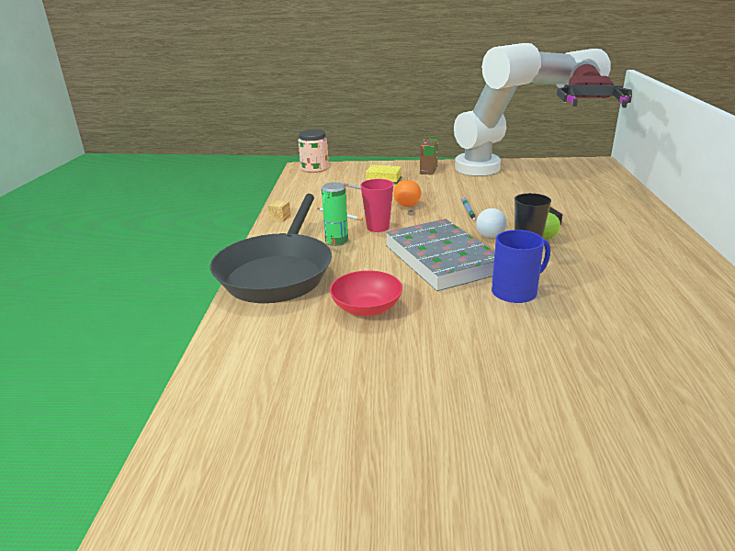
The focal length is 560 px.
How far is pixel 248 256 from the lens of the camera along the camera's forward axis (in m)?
1.204

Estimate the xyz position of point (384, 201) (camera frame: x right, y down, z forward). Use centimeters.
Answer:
(3.9, -16.8, 128.2)

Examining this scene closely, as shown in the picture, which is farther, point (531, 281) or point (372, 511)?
point (531, 281)

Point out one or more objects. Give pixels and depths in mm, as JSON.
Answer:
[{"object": "cup", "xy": [377, 203], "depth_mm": 1280}, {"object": "block", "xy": [279, 210], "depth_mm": 1383}, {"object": "bowl", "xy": [366, 292], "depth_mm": 1070}]

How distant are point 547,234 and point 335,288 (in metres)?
0.505

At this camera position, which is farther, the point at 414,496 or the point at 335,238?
the point at 335,238

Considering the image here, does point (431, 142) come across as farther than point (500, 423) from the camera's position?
Yes

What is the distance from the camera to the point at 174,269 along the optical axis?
2792 mm

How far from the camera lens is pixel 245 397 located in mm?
831

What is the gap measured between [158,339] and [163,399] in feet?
5.030

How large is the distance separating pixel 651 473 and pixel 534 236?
0.473 m

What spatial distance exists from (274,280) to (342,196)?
0.239m

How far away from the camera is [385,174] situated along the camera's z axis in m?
1.599

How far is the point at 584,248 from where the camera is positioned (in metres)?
1.217

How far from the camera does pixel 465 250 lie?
1.151 meters

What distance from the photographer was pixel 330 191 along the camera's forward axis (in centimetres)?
120.2

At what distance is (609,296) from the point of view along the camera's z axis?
1044 mm

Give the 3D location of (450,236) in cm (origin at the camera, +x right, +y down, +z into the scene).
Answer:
(17.8, -8.4, 121.1)
